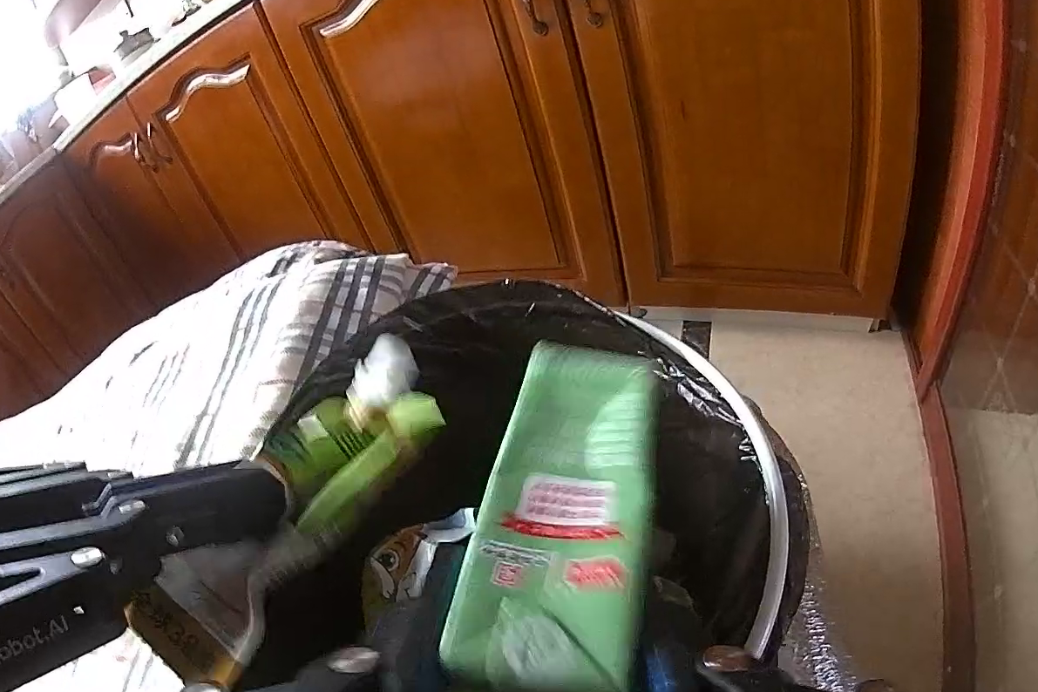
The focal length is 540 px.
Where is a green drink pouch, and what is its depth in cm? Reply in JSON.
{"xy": [538, 637], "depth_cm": 8.4}
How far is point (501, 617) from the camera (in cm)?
8.7
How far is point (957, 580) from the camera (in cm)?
48.2
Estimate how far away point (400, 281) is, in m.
0.365
